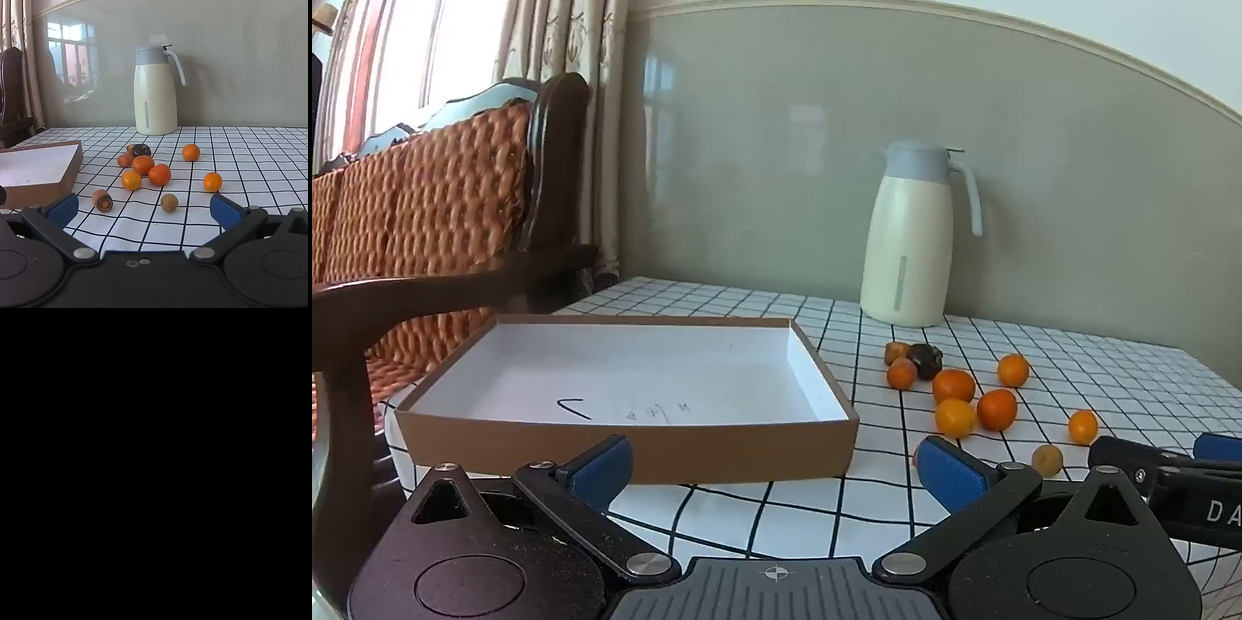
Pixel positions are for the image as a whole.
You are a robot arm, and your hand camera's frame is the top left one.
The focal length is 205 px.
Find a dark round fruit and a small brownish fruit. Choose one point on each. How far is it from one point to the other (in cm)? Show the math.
Dark round fruit: pixel (141, 150), depth ~ 44.1 cm
Small brownish fruit: pixel (169, 202), depth ~ 26.9 cm
Gap across the image ~ 7.9 cm
Depth gap = 44.1 - 26.9 = 17.2 cm
Straight-line distance = sqrt(gap across the image**2 + depth gap**2) = sqrt(7.9**2 + 17.2**2) = 18.9 cm
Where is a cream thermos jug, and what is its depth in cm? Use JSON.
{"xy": [155, 92], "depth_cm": 57.1}
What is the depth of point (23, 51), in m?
0.727
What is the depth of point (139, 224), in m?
0.258
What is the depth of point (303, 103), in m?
0.566
